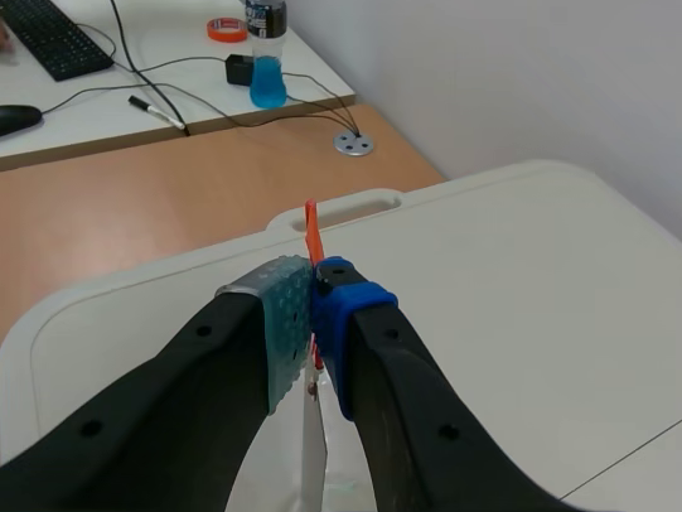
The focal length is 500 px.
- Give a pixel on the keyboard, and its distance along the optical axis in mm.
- (44,29), 1045 mm
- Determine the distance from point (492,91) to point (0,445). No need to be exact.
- 679 mm
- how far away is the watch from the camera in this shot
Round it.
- No watch in view, so I can't say.
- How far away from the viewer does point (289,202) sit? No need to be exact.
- 776 mm
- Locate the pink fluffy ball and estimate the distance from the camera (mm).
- I don't see any pink fluffy ball in this image.
